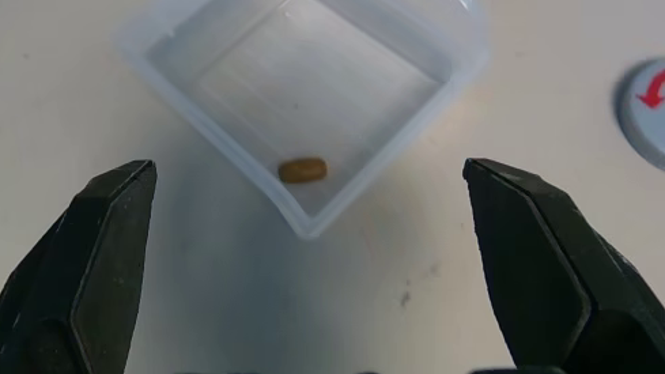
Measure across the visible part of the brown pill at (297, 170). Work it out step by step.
Real size ≈ 2.1 cm
Opposite edges: (278, 170), (327, 170)
Size in pixels = 327 - 278 = 49 px
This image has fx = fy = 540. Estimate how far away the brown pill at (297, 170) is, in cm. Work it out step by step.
Depth = focal length × real size / size in pixels = 540 × 2.1 / 49 = 23.1 cm
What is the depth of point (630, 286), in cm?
7.9
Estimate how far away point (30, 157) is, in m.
0.26
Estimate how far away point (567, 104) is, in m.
0.23
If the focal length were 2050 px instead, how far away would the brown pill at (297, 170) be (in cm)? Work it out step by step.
Depth = focal length × real size / size in pixels = 2050 × 2.1 / 49 = 87.9 cm
